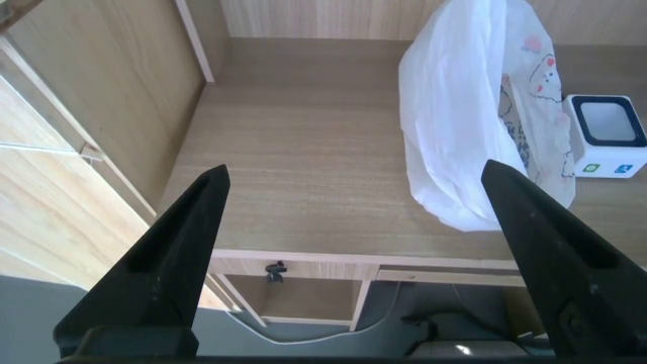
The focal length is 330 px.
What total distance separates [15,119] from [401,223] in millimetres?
431

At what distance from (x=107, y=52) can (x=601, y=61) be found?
0.83 meters

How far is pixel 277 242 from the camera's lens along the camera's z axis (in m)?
0.42

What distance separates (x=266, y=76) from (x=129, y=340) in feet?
1.91

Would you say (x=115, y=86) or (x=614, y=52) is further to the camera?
(x=614, y=52)

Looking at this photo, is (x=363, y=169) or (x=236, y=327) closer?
(x=363, y=169)

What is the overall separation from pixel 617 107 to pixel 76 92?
68.3cm

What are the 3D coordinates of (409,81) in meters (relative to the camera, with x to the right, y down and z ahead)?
(0.123, -0.150, 0.467)

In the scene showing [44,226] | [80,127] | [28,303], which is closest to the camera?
[80,127]

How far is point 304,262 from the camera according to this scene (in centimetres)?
47.1

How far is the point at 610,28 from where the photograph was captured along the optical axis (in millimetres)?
630

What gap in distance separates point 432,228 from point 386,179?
9.2cm

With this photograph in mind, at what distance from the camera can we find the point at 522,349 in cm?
96.7

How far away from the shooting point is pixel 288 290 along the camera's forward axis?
0.95 metres

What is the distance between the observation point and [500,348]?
3.188 feet

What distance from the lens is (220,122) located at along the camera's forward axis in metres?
0.53

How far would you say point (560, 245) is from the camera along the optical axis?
8.7 centimetres

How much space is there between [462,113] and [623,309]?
12.81 inches

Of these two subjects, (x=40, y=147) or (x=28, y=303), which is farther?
(x=28, y=303)

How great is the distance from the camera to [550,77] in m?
0.46

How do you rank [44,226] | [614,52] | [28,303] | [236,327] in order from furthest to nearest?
1. [28,303]
2. [236,327]
3. [614,52]
4. [44,226]

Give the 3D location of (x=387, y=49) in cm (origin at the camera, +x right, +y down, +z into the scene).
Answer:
(12.6, -26.9, 64.2)

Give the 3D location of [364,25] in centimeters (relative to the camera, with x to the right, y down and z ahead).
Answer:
(8.0, -30.9, 63.0)
